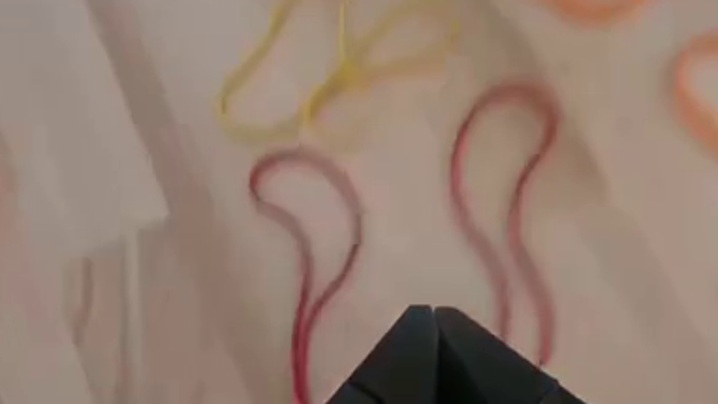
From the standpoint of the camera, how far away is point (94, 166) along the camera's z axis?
223 mm

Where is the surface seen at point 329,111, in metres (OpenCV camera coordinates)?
(-0.010, -0.032, 0.221)

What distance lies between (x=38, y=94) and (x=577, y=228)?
0.662 feet

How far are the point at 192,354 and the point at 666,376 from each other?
153 mm

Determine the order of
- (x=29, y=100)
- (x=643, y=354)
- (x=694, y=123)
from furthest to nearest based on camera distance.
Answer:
(x=29, y=100) → (x=694, y=123) → (x=643, y=354)

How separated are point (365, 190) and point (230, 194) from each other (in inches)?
1.87

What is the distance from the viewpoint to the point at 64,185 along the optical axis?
22.2 cm

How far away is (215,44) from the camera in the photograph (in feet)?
0.76

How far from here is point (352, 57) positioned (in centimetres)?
22.7

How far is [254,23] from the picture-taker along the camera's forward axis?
0.768 ft

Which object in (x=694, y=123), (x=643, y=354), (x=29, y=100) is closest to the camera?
(x=643, y=354)

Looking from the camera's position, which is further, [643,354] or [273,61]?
[273,61]

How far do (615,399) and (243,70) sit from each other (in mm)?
171

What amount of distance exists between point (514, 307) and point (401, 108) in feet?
0.26

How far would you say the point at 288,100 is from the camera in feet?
0.73

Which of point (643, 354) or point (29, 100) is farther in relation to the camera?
point (29, 100)

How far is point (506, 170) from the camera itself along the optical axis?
0.689ft

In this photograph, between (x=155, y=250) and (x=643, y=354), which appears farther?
(x=155, y=250)

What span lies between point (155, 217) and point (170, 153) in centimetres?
2.4

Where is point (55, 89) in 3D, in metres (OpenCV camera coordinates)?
(-0.113, -0.042, 0.233)

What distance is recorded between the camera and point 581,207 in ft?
0.67

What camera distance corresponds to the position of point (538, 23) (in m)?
0.23

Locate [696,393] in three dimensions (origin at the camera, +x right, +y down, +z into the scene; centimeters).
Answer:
(10.6, 6.0, 18.4)
